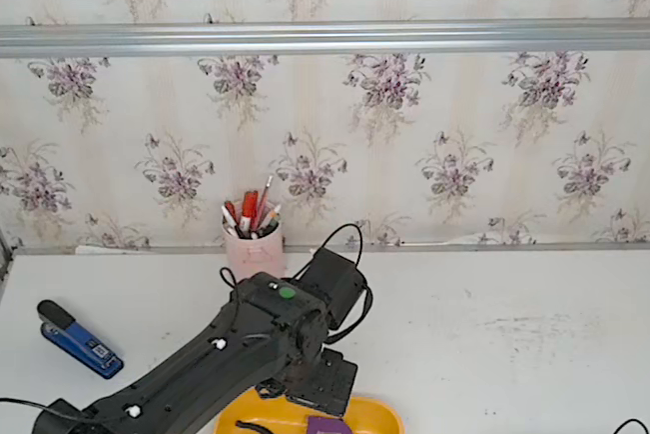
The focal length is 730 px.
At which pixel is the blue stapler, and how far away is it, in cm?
(64, 332), 108.2 cm
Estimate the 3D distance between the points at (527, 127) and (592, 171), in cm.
14.6
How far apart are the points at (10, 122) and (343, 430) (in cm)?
66.2
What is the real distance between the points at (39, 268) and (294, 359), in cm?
73.6
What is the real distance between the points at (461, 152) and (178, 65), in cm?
44.7
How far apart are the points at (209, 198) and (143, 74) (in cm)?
22.2
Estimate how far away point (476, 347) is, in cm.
111.2
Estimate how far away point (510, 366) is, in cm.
108.5
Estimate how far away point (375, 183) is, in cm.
117.4
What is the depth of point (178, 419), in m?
0.543
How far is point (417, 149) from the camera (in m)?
1.135
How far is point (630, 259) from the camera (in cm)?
124.6
